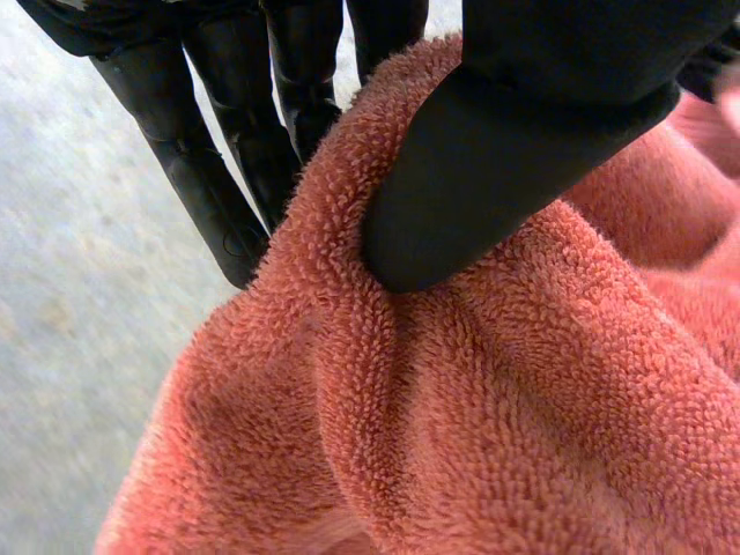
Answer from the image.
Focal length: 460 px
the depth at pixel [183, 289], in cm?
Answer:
65.4
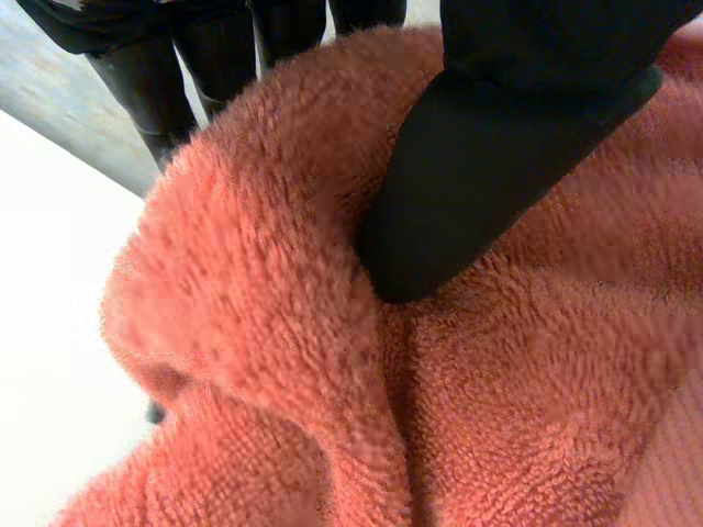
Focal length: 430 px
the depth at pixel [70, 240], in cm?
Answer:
51.9
